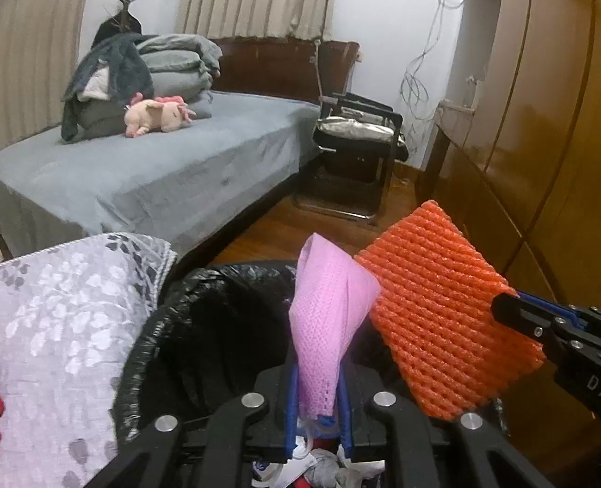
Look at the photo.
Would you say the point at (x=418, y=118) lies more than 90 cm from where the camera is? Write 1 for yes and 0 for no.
1
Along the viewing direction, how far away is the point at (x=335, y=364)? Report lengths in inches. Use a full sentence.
Looking through the camera, the point at (x=335, y=364) is about 3.7 in away.
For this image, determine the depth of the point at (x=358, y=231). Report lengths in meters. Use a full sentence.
From the lens, the point at (x=358, y=231) is about 1.441 m away.
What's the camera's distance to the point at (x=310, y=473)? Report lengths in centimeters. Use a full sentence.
The depth of the point at (x=310, y=473) is 22.7 cm.
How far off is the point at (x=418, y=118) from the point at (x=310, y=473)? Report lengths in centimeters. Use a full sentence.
In the real scene, the point at (x=310, y=473) and the point at (x=418, y=118) are separated by 228.8 cm, point to point.
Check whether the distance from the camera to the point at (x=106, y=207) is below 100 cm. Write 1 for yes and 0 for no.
1
